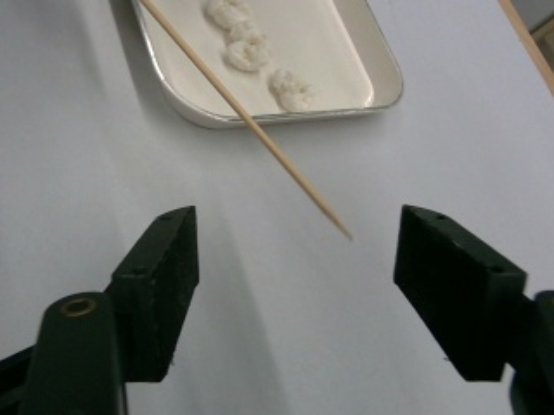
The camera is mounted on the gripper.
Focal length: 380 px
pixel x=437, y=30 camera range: 12.3 inches
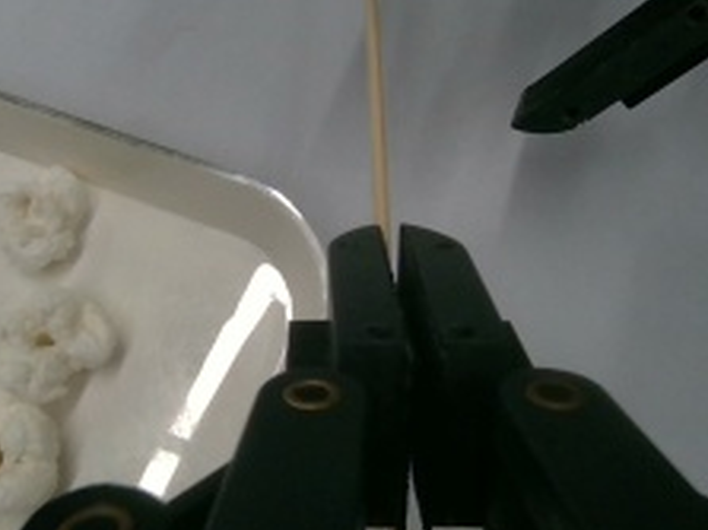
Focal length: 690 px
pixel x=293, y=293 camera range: 6.1 inches
